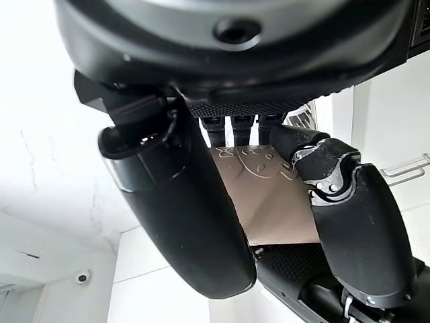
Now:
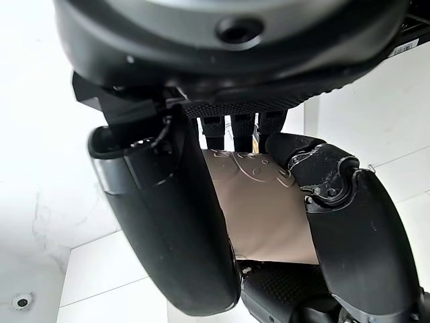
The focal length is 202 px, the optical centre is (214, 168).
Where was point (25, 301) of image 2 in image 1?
[85, 276]
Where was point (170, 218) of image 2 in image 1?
moved
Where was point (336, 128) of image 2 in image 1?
[387, 120]
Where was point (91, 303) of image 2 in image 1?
[140, 281]
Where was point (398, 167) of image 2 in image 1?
out of view
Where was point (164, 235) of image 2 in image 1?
moved
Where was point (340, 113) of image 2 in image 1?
[392, 104]
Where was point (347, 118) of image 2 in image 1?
[399, 109]
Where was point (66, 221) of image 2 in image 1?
[117, 209]
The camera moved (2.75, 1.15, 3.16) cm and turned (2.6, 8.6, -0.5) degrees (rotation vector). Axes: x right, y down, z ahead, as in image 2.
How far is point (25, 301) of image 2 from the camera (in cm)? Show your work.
In image 1: (85, 276)
Lens distortion: small
Corrected for the turn = (85, 276) rotated by (-2.6, -8.6, 0.5) degrees = (32, 301)
Shift in x = 32 − 25 = 7 px, too small to triangulate
Depth by eye ≈ 108.8 cm
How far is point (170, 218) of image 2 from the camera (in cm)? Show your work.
In image 1: it moved, so can't triangulate
Depth by eye ≈ 7.2 cm
